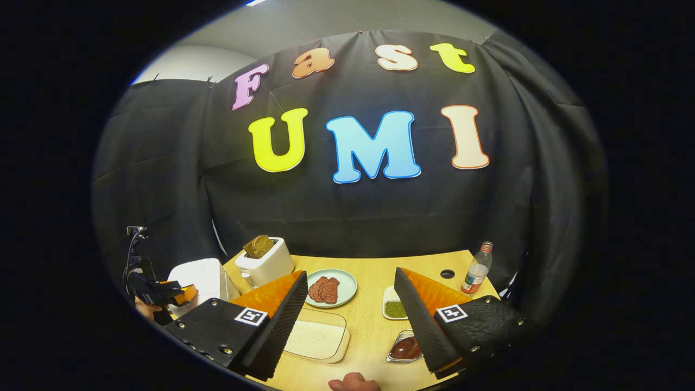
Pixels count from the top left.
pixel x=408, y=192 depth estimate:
72.1 cm
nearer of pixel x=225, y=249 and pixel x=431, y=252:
pixel x=431, y=252
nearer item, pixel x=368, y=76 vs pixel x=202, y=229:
pixel x=368, y=76
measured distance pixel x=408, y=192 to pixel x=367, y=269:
42.0 cm
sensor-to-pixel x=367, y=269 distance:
71.5 cm
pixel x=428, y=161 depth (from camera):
67.8 cm
